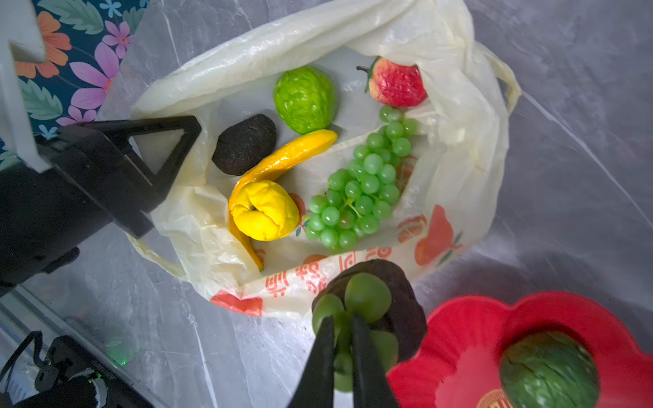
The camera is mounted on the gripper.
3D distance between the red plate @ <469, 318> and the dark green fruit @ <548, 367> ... 5.7 centimeters
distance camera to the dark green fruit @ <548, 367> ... 17.4 centimeters
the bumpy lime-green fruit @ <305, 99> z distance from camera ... 24.9 centimeters
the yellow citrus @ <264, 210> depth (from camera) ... 23.7 centimeters
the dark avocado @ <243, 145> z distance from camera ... 27.4 centimeters
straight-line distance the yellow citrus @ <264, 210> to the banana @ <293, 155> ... 7.5 centimeters
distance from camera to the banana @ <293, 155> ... 27.7 centimeters
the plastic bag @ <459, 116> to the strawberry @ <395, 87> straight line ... 10.6 centimeters
